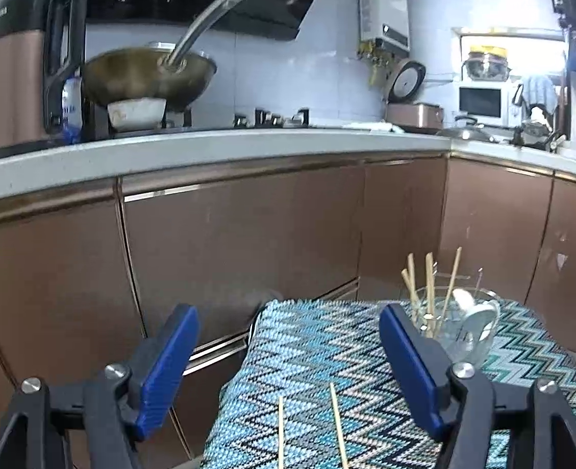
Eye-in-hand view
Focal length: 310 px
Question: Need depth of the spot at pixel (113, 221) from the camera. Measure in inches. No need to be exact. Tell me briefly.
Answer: 15 inches from the camera.

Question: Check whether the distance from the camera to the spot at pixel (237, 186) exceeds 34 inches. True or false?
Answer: false

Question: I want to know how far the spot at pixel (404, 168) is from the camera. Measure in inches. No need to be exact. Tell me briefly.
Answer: Roughly 35 inches.

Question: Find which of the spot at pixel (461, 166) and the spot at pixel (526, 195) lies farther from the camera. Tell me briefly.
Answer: That's the spot at pixel (461, 166).

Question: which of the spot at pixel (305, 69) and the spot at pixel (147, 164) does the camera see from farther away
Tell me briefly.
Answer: The spot at pixel (305, 69), it's more distant.

